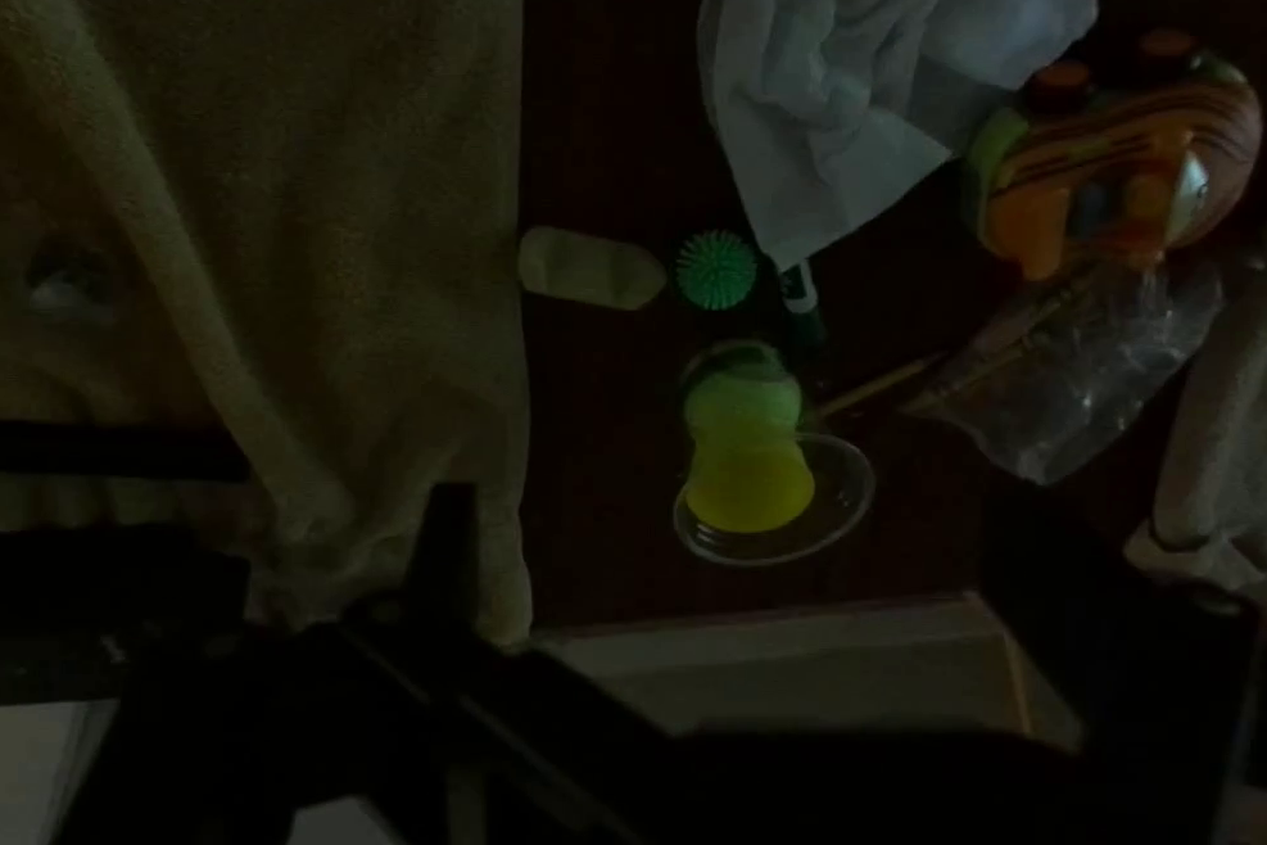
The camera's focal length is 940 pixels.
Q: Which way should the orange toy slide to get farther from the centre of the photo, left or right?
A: Right
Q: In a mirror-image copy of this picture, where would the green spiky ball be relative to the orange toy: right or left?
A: Right
